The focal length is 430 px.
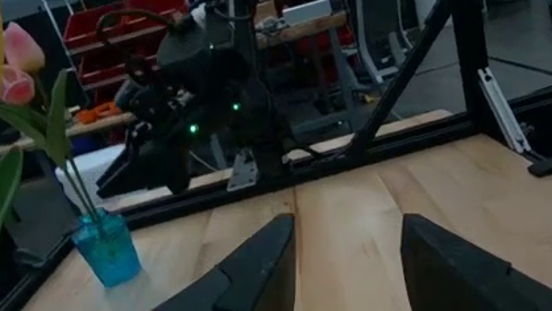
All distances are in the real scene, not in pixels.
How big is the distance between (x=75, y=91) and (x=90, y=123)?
112.7 cm

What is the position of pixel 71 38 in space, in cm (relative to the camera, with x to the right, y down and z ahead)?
(-179.5, -103.1, 396.0)

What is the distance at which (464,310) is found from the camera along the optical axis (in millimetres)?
69

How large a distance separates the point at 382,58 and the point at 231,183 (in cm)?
254.1

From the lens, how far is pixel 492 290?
0.208 ft

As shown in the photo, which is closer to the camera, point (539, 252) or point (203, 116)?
point (539, 252)

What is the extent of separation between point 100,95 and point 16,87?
12.332ft

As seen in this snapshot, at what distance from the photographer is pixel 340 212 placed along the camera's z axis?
1.881ft

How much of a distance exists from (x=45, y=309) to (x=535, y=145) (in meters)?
0.77

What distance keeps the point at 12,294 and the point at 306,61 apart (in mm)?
2974

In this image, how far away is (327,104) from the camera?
127.49 inches

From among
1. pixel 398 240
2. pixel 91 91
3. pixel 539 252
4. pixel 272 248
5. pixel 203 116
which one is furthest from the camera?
pixel 91 91

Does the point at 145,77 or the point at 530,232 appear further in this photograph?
the point at 145,77

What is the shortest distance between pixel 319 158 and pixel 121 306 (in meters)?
0.38

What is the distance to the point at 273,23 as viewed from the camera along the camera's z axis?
256.4 centimetres

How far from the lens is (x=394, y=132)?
745 millimetres

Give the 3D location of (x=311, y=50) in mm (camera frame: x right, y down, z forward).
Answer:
(279, -804, 3280)

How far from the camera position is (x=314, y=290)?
1.434ft

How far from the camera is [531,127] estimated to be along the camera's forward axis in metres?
0.67

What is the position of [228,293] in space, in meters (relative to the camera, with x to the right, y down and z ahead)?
(-0.007, 0.021, 0.066)

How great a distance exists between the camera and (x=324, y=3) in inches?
101.73

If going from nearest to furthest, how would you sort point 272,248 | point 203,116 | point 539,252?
point 272,248
point 539,252
point 203,116

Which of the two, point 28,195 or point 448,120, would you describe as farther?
point 28,195
